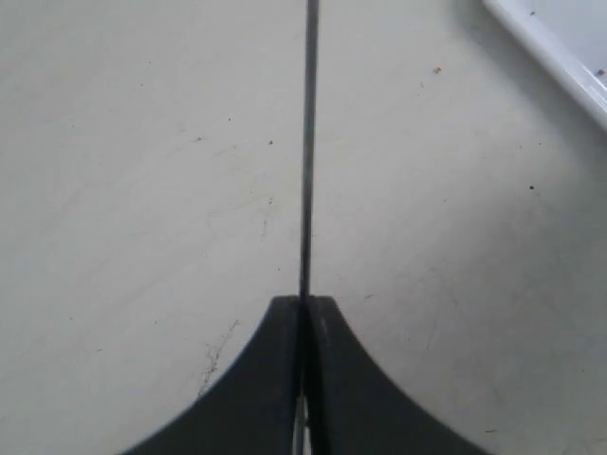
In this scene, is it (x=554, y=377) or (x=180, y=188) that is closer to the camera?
(x=554, y=377)

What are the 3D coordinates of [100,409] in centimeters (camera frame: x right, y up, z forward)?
(-11.1, -11.2, 25.9)

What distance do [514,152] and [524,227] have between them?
0.04m

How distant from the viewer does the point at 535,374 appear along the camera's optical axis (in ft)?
0.74

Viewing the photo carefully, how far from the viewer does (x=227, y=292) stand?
0.26 m

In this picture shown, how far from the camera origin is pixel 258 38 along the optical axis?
0.943 ft

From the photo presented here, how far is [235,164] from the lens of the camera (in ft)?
0.90

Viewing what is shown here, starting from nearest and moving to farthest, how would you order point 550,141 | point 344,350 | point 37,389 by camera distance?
point 344,350 < point 550,141 < point 37,389

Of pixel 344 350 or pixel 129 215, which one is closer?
pixel 344 350

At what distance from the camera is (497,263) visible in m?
0.24

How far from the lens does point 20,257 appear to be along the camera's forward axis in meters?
0.29

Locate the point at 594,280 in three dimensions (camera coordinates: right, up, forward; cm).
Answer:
(14.1, -3.6, 22.8)

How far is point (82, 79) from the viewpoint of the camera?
30.4 centimetres

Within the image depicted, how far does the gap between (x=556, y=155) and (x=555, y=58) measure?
52mm

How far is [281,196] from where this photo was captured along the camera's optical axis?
10.42 inches

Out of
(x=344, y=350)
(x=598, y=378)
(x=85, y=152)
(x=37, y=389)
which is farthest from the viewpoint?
(x=85, y=152)

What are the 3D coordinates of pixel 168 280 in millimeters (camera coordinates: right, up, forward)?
(-76, -42, 267)

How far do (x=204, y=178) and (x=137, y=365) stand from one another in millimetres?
111

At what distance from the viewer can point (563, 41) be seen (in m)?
0.25

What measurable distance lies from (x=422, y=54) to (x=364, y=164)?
0.07m

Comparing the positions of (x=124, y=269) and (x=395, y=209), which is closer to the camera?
(x=395, y=209)

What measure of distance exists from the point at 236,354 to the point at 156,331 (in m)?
0.05

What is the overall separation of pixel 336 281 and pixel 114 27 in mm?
219
